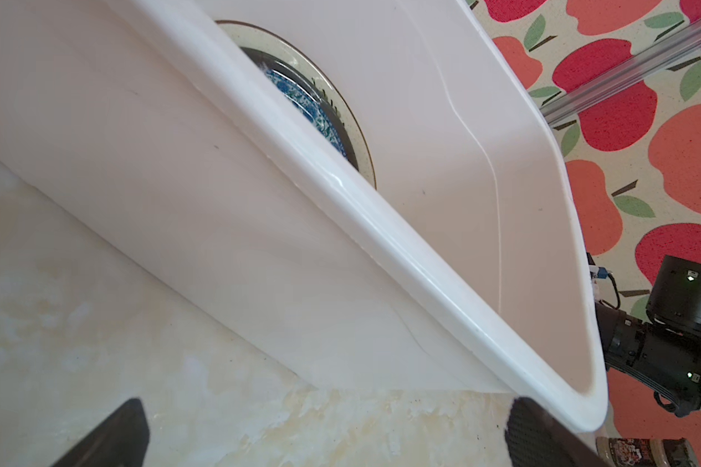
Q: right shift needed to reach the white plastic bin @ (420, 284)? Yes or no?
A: yes
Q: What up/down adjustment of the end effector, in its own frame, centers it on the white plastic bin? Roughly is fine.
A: up 12 mm
